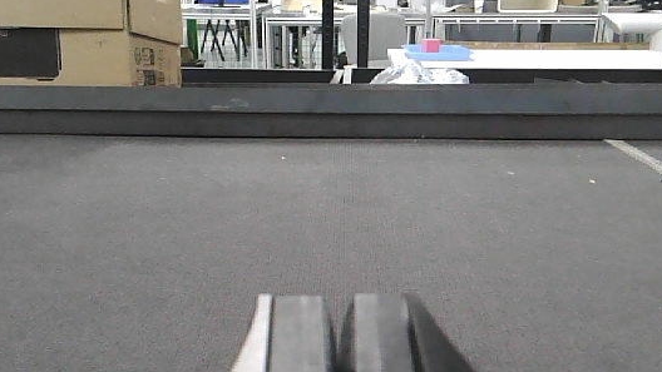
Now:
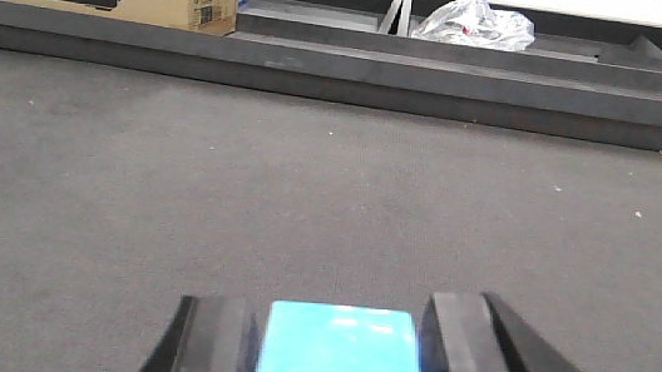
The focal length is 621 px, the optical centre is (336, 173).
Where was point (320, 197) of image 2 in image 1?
[277, 202]
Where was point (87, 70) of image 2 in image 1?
[31, 140]
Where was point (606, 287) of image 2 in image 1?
[572, 234]
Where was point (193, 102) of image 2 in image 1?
[142, 150]
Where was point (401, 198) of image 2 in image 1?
[359, 195]
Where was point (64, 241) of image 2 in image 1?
[8, 259]
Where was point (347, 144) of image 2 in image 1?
[301, 164]
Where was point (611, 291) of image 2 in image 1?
[578, 236]
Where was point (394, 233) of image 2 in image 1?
[355, 219]
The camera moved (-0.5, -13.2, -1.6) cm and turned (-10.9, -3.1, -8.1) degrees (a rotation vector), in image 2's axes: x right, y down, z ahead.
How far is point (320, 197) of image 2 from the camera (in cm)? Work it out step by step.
Match in image 1: (277, 202)
Lens distortion: small
With the camera's turn undone = (277, 202) rotated by (10.9, 3.1, 8.1) degrees = (315, 77)
Shift in y = 77 - 197 = -120 px
Pixels from centre = 77 - 173 = -96 px
Depth = (focal length * move down - pixels from centre * move ahead) / shift = (621 * (-13.2) - (-96) * (-1.6)) / (-120) = (-8197.2 - 153.6) / (-120) = -8350.8 / (-120) = 69.6 cm
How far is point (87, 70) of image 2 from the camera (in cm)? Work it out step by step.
Match in image 1: (31, 140)
Lens distortion: small
With the camera's turn undone = (31, 140) rotated by (10.9, 3.1, 8.1) degrees = (78, -20)
Shift in y = -20 - 70 = -90 px
Pixels from centre = -20 - 173 = -193 px
Depth = (focal length * move down - pixels from centre * move ahead) / shift = (621 * (-13.2) - (-193) * (-1.6)) / (-90) = (-8197.2 - 308.8) / (-90) = -8506 / (-90) = 94.5 cm
